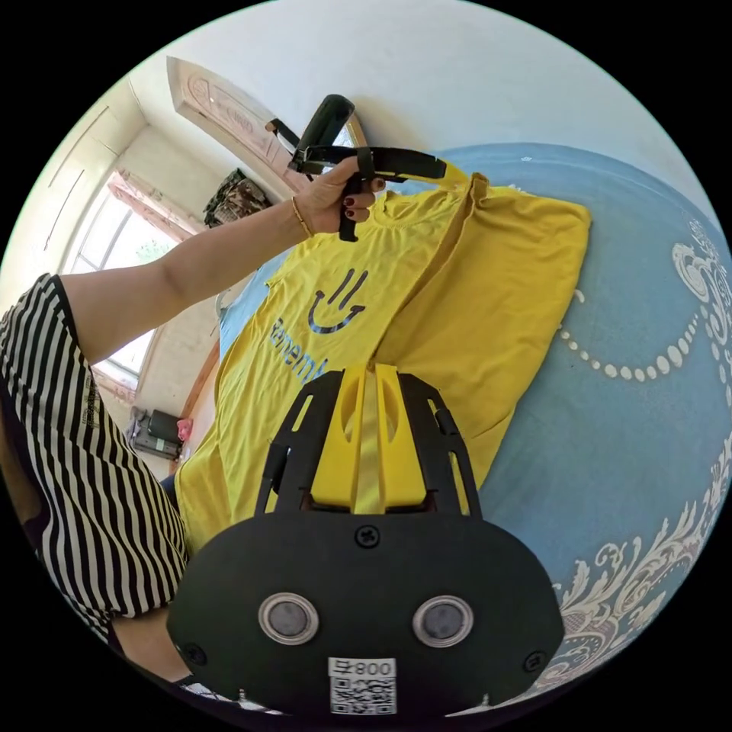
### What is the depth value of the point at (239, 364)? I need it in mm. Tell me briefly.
About 483mm.

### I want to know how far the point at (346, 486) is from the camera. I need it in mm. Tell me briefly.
Around 62mm.

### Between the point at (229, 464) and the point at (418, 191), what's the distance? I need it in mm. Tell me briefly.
Roughly 665mm in a straight line.

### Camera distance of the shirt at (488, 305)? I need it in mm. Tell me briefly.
Approximately 178mm.

